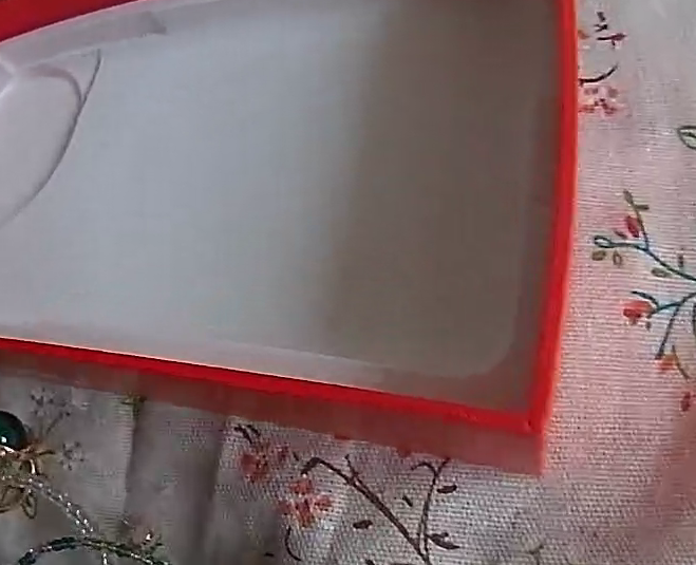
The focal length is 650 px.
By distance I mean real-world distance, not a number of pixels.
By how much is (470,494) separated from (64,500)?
4.12 inches

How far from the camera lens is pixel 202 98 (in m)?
0.133

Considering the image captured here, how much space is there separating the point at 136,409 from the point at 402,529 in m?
0.076

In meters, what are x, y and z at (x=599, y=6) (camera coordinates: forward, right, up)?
(0.159, 0.070, 0.079)

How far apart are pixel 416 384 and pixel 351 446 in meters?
0.043

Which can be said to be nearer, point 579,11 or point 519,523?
point 519,523

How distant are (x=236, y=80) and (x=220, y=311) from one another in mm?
50

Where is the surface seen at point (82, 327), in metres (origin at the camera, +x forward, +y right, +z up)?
(0.123, -0.053, -0.008)

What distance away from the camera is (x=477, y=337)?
9.4 cm

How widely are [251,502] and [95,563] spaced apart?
48 mm

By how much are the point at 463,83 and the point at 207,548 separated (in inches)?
4.37

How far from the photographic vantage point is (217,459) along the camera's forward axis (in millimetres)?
142

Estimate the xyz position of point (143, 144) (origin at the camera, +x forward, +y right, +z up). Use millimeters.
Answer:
(135, -43, 32)

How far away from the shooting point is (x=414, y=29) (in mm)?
115

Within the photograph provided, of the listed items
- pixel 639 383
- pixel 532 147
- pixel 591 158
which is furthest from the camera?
pixel 591 158

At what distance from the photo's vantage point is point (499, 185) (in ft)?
0.328

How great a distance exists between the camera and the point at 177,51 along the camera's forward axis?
0.141 metres

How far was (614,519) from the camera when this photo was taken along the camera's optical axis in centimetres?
11.3

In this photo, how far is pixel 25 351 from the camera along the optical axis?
0.099 meters

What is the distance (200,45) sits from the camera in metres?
0.138

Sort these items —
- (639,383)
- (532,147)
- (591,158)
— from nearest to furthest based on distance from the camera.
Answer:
(532,147) → (639,383) → (591,158)

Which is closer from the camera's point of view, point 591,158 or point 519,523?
point 519,523
